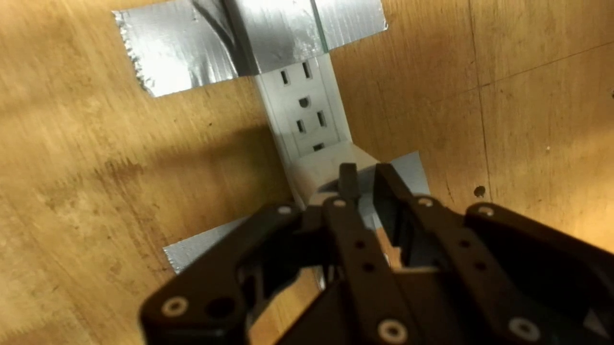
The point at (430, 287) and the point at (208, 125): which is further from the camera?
The point at (208, 125).
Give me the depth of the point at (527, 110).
26.4 cm.
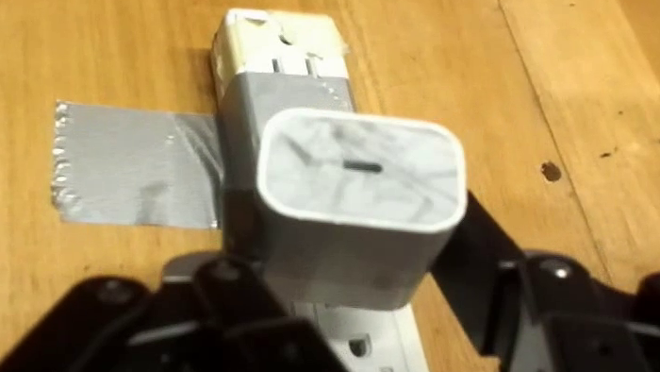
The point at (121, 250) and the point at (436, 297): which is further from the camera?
The point at (436, 297).
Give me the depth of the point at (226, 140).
24.6 cm.
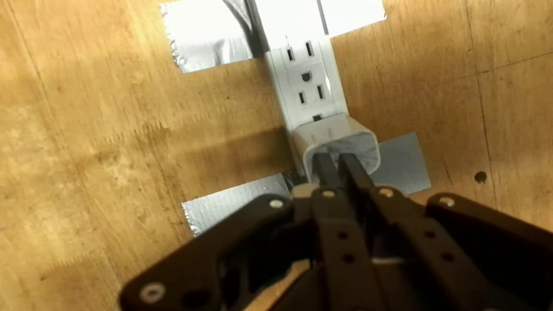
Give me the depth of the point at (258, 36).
25.4 cm.
